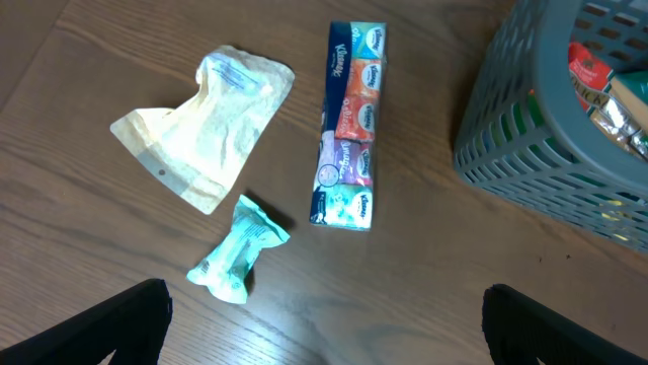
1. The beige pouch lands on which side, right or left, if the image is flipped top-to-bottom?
left
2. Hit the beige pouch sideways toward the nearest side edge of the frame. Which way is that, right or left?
left
